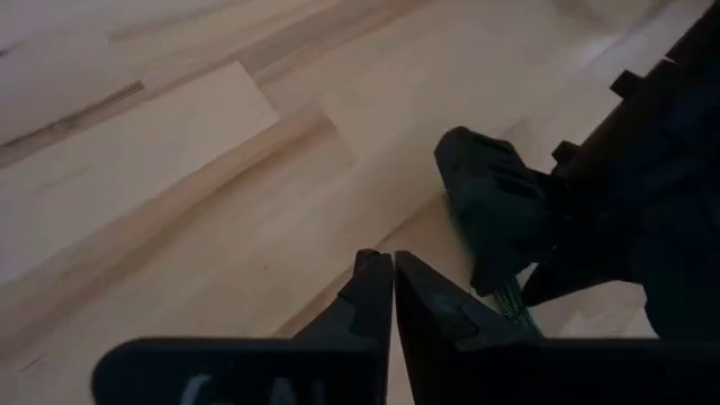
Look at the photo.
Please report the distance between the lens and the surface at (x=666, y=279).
0.150 m

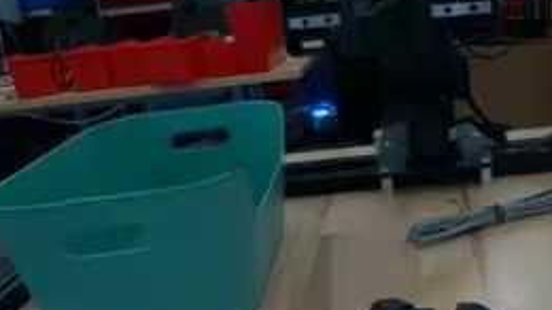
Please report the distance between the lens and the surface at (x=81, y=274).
0.498 m

